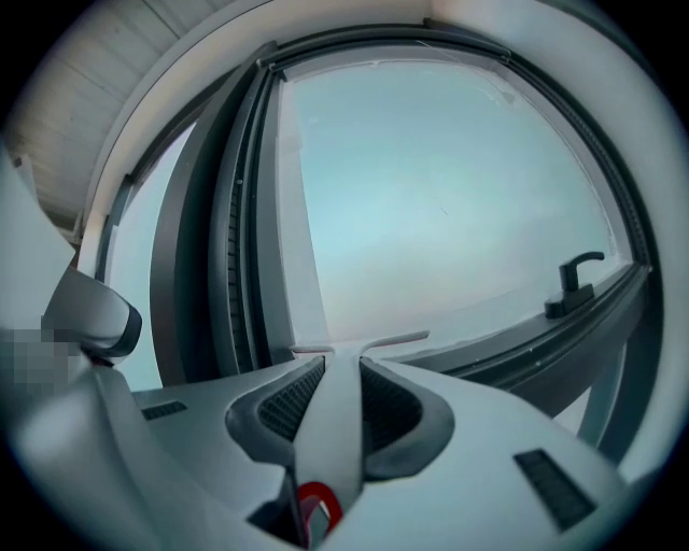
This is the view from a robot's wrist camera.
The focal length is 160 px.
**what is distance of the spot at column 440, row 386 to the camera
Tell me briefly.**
6.1 centimeters or so.

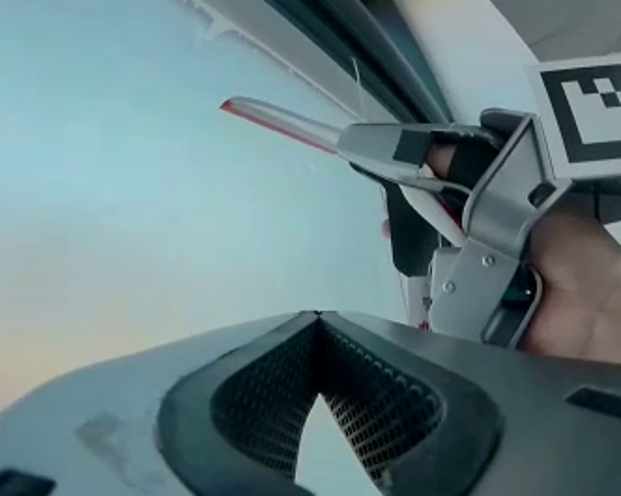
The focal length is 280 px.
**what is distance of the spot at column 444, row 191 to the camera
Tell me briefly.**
14.3 centimeters or so.

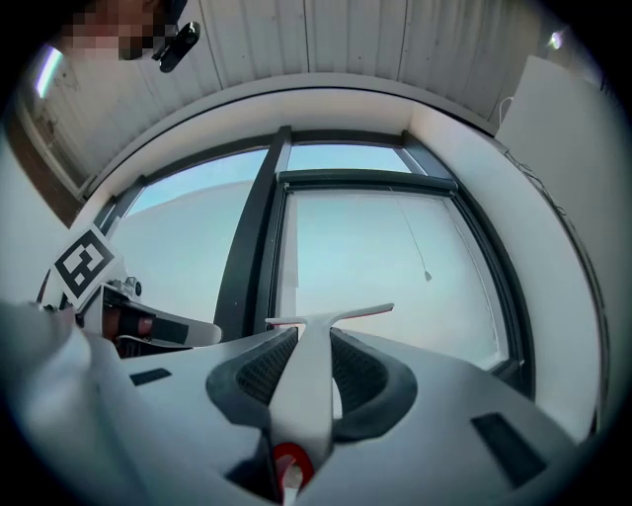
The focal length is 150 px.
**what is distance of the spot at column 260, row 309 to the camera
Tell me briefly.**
32.8 centimeters or so.

